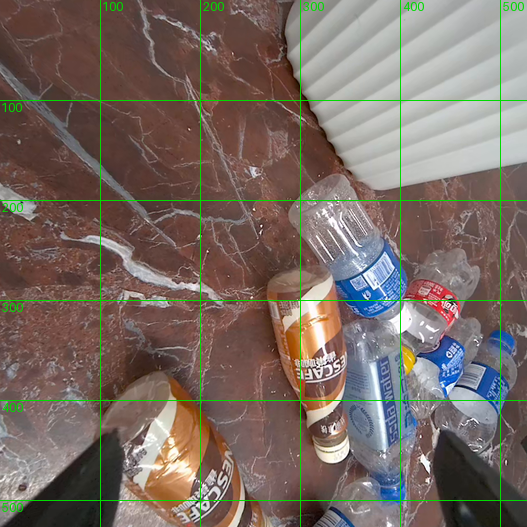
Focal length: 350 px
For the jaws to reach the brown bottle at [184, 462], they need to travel 5.4 centimeters to the left, 11.0 centimeters down and 7.5 centimeters forward.
